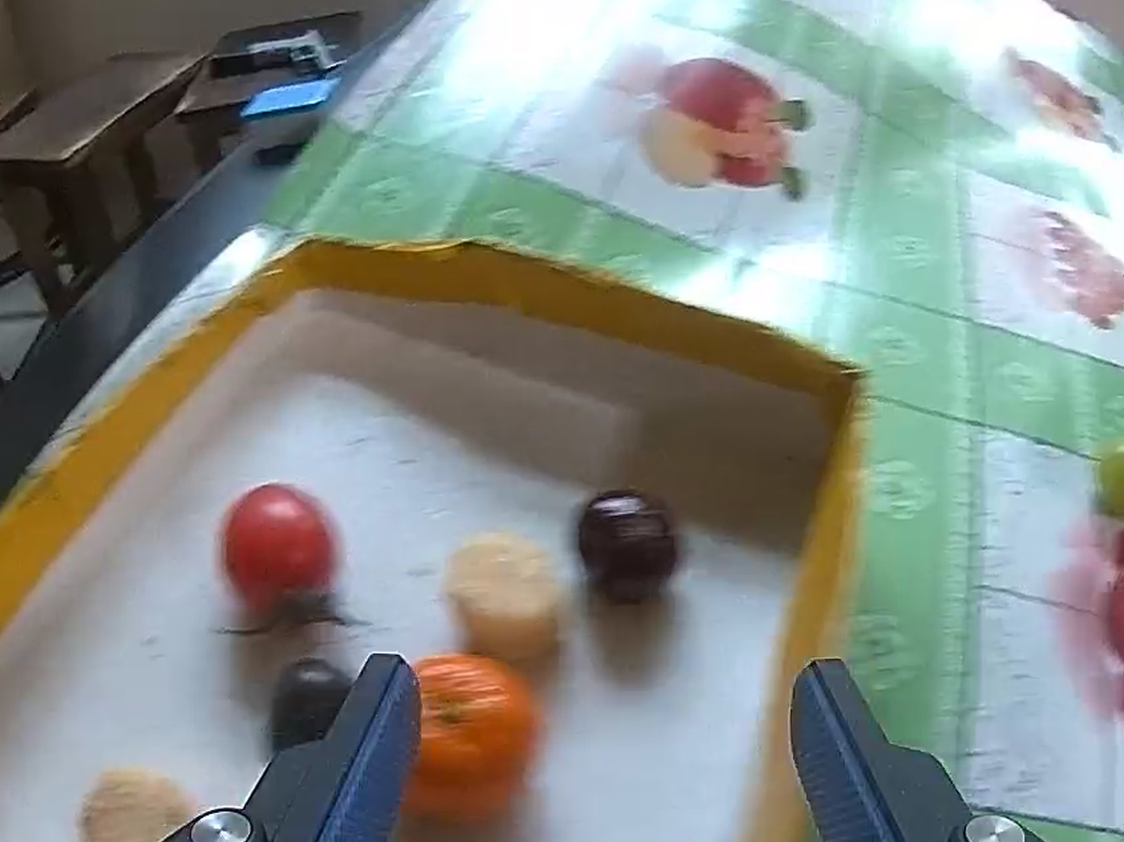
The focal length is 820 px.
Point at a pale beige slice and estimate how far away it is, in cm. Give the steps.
Location: (505, 595)
Edges: (442, 586), (563, 607)
Size in pixels = sqrt((563 - 442)^2 + (607 - 586)^2) = 123 px
Actual size: about 2.8 cm
Depth = focal length * actual size / size in pixels = 820 * 2.8 / 123 = 18.7 cm
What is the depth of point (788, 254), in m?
0.315
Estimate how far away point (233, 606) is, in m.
0.198
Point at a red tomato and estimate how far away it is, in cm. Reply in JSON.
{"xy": [277, 534], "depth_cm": 18.2}
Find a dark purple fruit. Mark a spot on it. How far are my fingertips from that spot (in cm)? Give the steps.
Where the fingertips would meet: pixel (600, 696), depth: about 13.1 cm
Dark purple fruit: pixel (623, 529), depth: about 19.8 cm
Ahead = object depth - fingertip depth = 19.8 - 13.1 = 6.7 cm
Right of the fingertips: about 0.5 cm
Down from the fingertips: about -2.4 cm
Total distance = sqrt(ahead^2 + right^2 + down^2) = sqrt(6.7^2 + 0.5^2 + (-2.4)^2) = 7.1 cm
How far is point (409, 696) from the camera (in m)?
0.113
